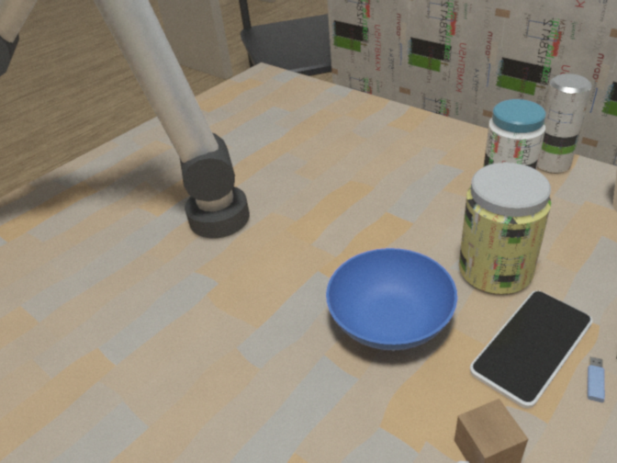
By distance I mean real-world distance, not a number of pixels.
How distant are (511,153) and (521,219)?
0.476 ft

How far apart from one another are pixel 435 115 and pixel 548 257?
14.93 inches

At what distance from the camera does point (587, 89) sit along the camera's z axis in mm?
707

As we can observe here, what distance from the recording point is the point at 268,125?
972 millimetres

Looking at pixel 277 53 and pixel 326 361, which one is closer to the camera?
pixel 326 361

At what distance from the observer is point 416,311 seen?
61.1cm

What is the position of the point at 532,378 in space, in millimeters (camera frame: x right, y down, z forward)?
(219, 143, 527)

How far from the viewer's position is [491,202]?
0.551 metres

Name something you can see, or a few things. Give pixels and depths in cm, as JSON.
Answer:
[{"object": "phone", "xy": [531, 348], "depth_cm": 55.3}, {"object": "bowl", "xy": [391, 298], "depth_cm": 63.0}]

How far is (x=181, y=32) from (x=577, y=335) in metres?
2.571

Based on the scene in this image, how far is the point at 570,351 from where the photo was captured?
547 millimetres

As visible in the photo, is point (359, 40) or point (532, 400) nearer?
point (532, 400)

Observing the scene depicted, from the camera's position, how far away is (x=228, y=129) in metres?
0.974

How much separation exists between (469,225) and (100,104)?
237.5cm

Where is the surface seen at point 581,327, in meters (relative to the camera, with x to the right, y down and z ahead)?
(0.288, 0.101, 0.567)

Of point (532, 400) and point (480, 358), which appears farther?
point (480, 358)

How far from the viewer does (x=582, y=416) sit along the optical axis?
500 mm

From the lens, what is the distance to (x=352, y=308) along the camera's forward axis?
0.618 meters
